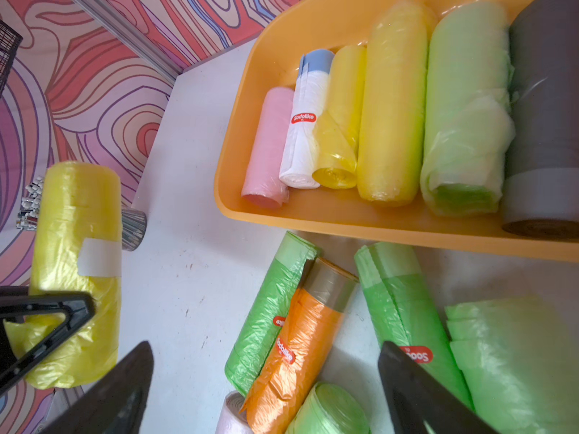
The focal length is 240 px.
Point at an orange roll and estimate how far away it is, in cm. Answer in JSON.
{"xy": [278, 394], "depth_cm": 20.8}
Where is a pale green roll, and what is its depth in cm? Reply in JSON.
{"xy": [470, 131], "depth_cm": 15.6}
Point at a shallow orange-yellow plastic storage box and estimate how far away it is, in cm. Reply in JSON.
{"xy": [331, 24], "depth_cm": 28.5}
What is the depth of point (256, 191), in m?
0.278
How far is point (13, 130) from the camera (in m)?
0.473
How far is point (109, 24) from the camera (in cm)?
56.4
